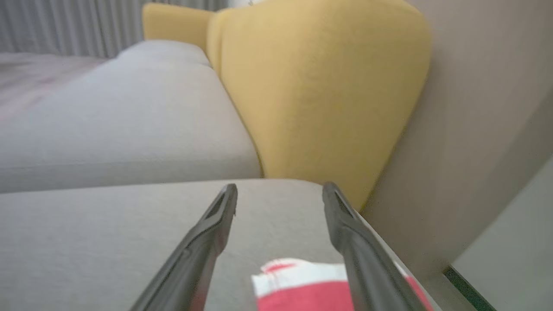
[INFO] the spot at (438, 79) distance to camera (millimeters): 445
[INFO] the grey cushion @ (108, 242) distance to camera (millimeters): 205
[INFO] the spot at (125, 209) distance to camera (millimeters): 248
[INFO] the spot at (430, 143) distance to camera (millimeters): 472
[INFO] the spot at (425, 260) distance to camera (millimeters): 534
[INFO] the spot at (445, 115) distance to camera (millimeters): 438
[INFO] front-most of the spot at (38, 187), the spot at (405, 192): spot at (38, 187)
